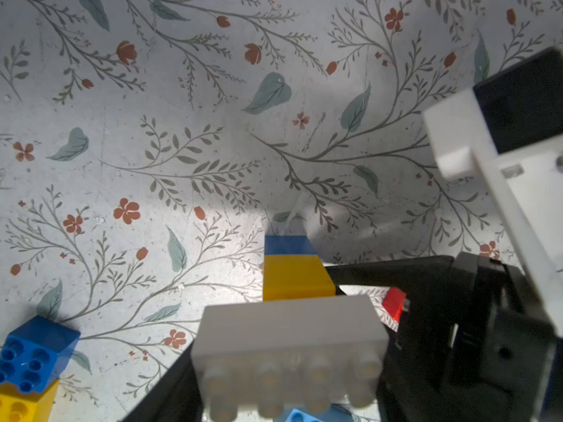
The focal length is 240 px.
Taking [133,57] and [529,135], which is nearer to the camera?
[529,135]

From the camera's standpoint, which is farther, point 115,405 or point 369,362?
point 115,405

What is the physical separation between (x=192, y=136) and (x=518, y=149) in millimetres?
165

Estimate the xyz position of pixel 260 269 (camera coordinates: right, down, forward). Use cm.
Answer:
(-1.6, 4.1, 17.8)

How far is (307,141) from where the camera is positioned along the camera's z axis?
165mm

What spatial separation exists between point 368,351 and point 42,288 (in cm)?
21.8

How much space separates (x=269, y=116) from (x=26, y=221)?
0.174 m

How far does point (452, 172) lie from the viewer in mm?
94

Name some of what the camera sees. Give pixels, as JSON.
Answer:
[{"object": "blue brick", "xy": [288, 245]}, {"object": "yellow brick", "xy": [295, 278]}, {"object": "white brick", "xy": [290, 328]}]

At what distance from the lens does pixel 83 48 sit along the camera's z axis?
147 millimetres

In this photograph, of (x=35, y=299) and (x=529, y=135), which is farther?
(x=35, y=299)

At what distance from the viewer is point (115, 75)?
0.151 m

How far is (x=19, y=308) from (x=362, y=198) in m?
0.256

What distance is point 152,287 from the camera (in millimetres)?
175

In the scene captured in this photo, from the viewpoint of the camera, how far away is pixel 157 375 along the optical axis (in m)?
0.187

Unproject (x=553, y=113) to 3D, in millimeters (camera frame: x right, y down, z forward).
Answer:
(90, -30, 75)

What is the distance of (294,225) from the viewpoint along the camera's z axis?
0.571ft

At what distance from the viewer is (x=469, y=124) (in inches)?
3.43
